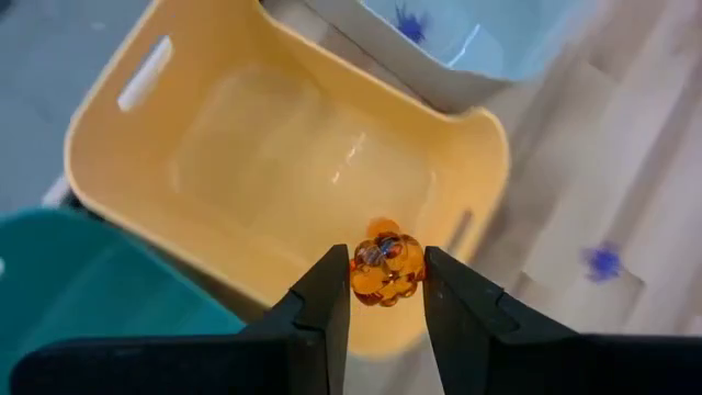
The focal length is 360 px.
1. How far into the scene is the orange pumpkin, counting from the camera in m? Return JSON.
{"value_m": 0.096}
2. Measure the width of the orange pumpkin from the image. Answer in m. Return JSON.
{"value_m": 0.020}
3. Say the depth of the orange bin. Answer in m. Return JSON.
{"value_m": 0.248}
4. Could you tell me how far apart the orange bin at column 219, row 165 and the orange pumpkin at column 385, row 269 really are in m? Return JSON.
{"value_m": 0.188}
